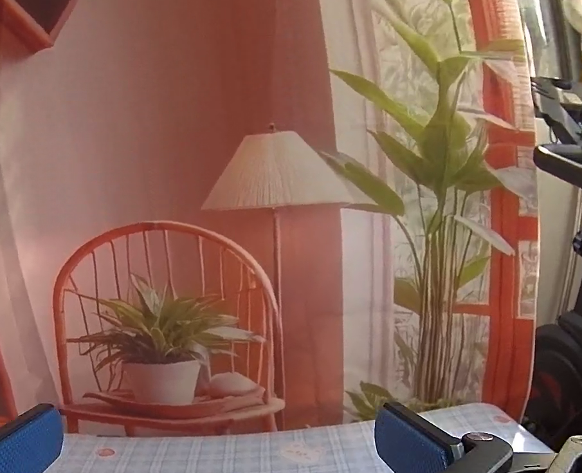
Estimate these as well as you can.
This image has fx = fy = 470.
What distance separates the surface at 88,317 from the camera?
0.853 meters
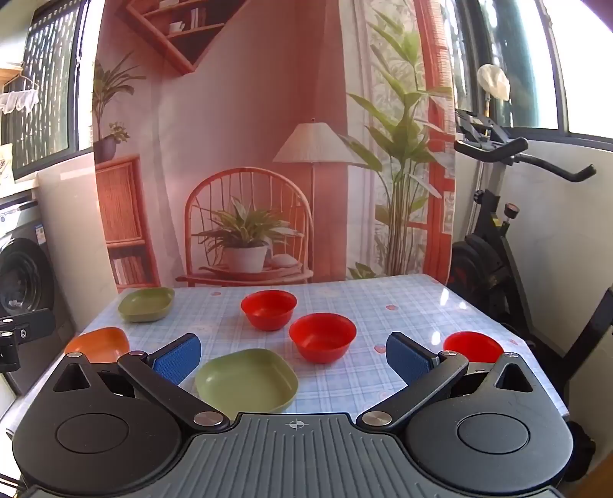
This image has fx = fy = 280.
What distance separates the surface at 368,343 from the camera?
0.577 meters
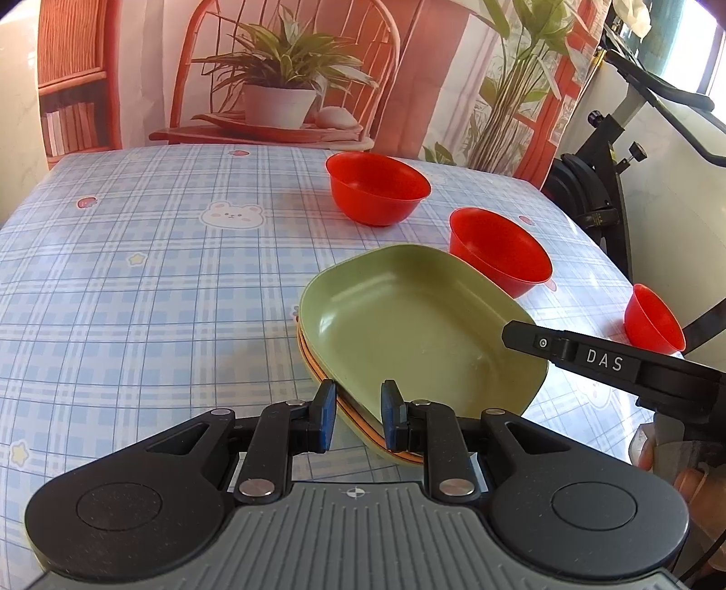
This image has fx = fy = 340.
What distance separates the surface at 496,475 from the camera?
0.070 meters
